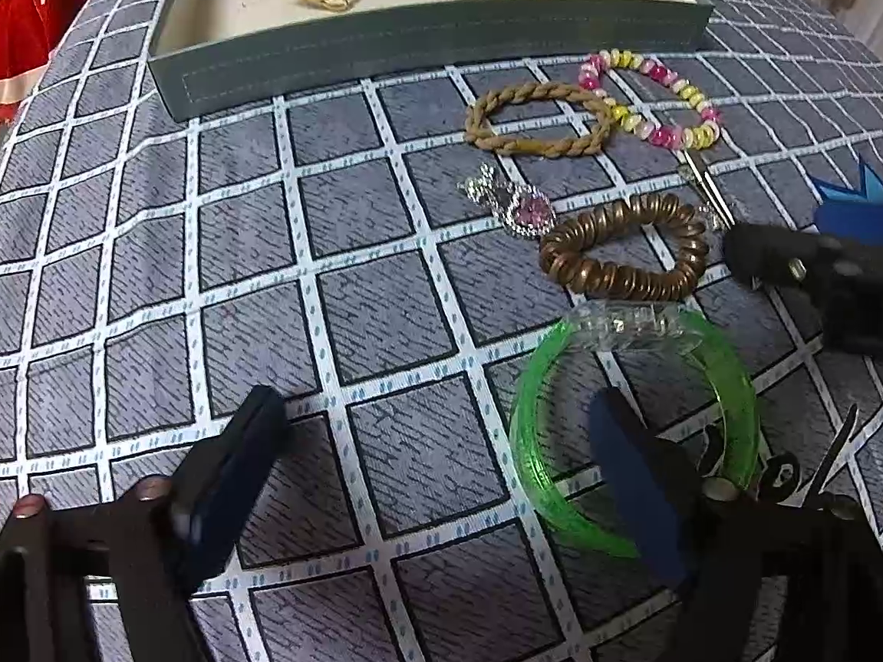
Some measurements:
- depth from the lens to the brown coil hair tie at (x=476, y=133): 174 mm
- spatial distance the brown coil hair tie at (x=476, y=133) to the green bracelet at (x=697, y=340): 108 mm
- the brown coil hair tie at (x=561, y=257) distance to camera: 133 mm
